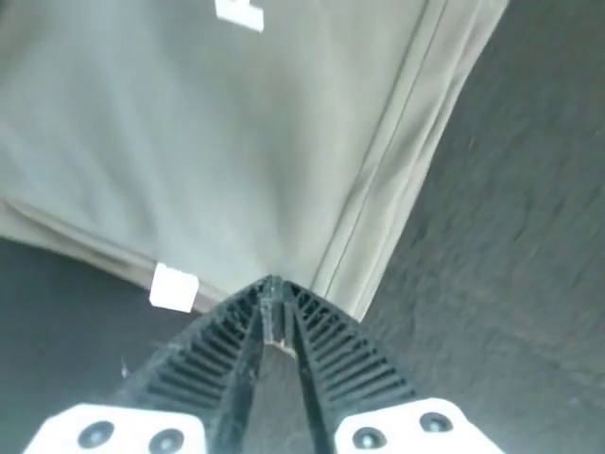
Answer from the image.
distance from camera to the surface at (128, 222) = 167 millimeters.
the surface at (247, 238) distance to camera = 170 millimeters.
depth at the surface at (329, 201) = 170 millimeters.
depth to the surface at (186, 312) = 172 millimeters.
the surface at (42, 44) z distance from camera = 159 millimeters.
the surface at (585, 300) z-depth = 193 millimeters.
